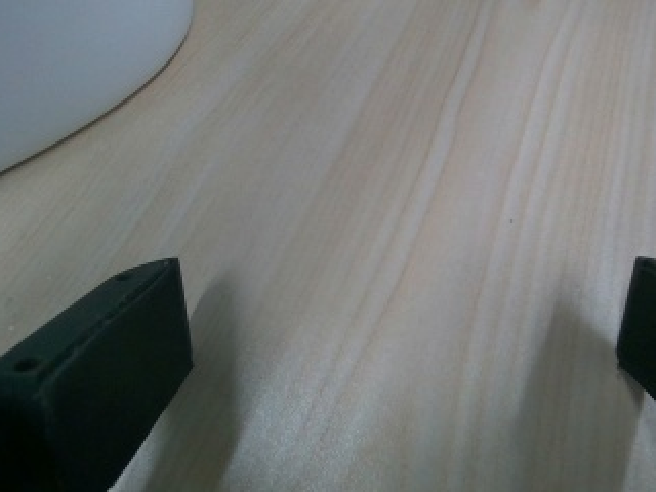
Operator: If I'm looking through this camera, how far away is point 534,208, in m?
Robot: 0.112 metres
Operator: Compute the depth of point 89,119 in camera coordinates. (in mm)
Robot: 129 millimetres
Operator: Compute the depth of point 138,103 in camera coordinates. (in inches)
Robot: 5.3 inches
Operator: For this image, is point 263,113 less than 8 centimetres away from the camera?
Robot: No
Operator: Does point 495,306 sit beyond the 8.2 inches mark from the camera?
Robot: No
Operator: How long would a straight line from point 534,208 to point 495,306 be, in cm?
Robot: 3.0 centimetres
